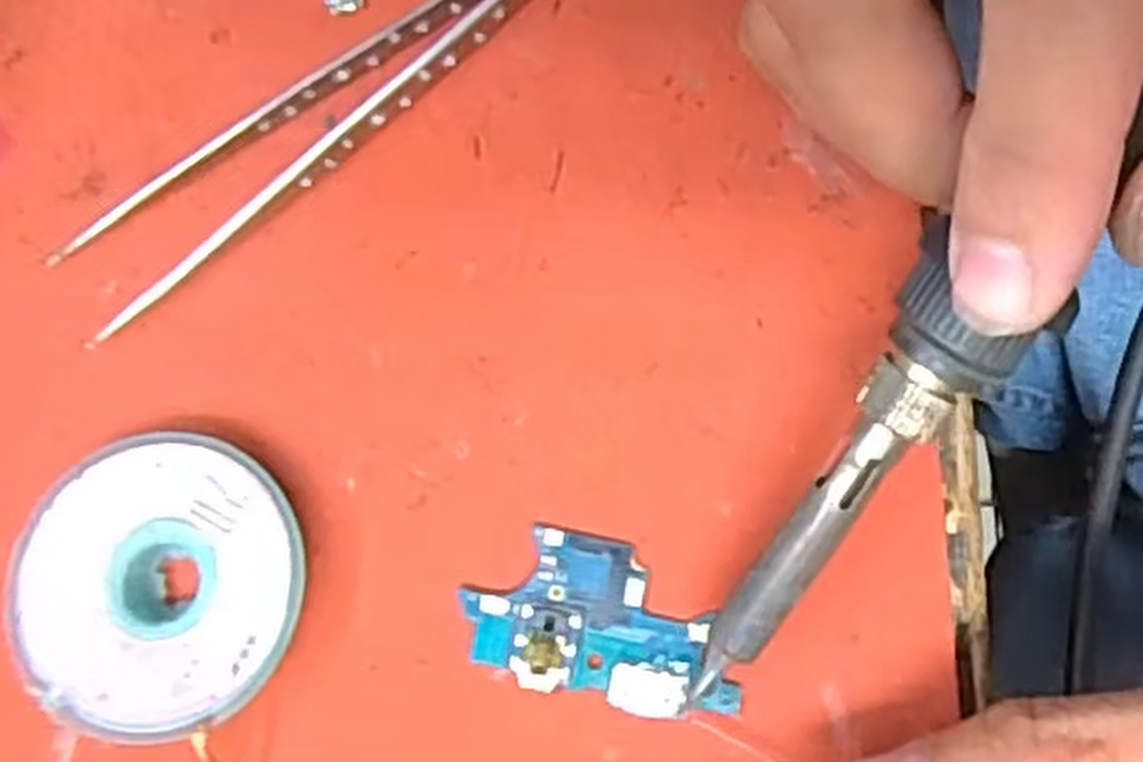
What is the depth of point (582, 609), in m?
0.183
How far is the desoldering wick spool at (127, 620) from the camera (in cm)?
18.2
